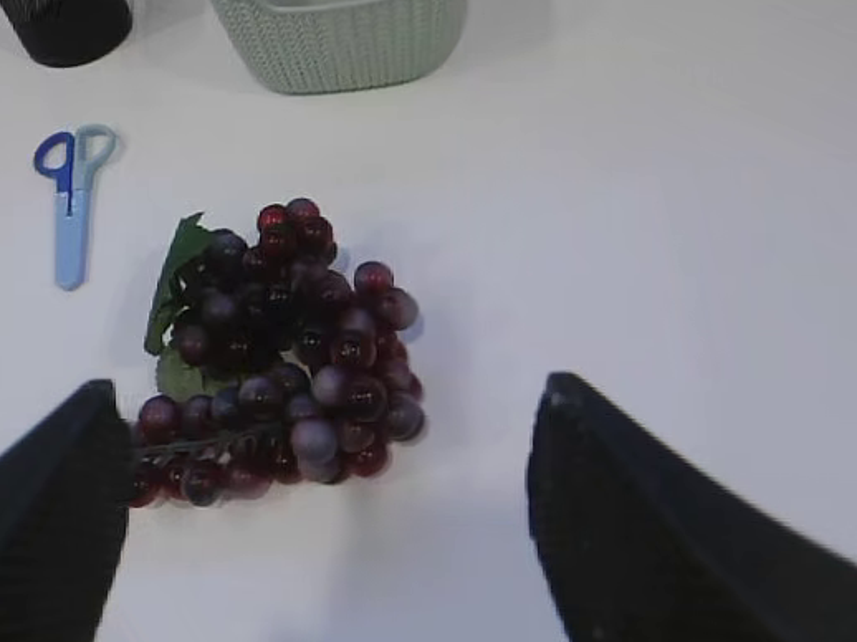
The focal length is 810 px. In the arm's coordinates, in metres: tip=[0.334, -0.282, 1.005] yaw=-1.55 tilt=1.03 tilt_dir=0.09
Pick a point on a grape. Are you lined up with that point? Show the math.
Grape: pixel (396, 308)
Spot straight below the gripper: (388, 635)
Offset right in the picture: about 0.014 m
Offset up in the picture: about 0.122 m
Picture right, in the arm's axes = (cos(yaw), sin(yaw)) = (cos(-1.55), sin(-1.55)) = (0.021, -1.000)
Picture up, in the arm's axes = (-sin(yaw), cos(yaw)) = (1.000, 0.021)
Move = offset right * picture right + offset up * picture up = 0.014 * (0.021, -1.000) + 0.122 * (1.000, 0.021) = (0.122, -0.011) m
New position = tip + move = (0.334, -0.282) + (0.122, -0.011) = (0.456, -0.293) m
Length of the move = sqrt(0.122^2 + (-0.011)^2) = 0.122 m
Lined up (within 0.02 m)? 0.122 >= 0.02, so no
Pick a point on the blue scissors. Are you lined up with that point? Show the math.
Blue scissors: pixel (80, 167)
Spot straight below the gripper: (388, 635)
Offset right in the picture: about -0.172 m
Offset up in the picture: about 0.267 m
Picture right, in the arm's axes = (cos(yaw), sin(yaw)) = (cos(-1.55), sin(-1.55)) = (0.021, -1.000)
Picture up, in the arm's axes = (-sin(yaw), cos(yaw)) = (1.000, 0.021)
Move = offset right * picture right + offset up * picture up = -0.172 * (0.021, -1.000) + 0.267 * (1.000, 0.021) = (0.263, 0.178) m
New position = tip + move = (0.334, -0.282) + (0.263, 0.178) = (0.597, -0.104) m
Length of the move = sqrt(0.263^2 + 0.178^2) = 0.318 m
Lined up (within 0.02 m)? 0.318 >= 0.02, so no
